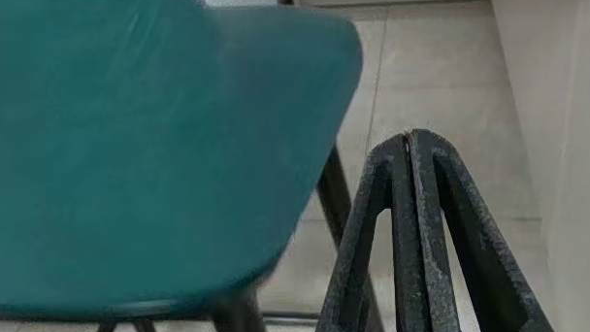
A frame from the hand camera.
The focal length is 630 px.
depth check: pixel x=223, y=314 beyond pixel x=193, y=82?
yes
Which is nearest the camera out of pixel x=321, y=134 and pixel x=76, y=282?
pixel x=76, y=282
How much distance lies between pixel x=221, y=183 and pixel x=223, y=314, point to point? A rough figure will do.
around 0.16 meters
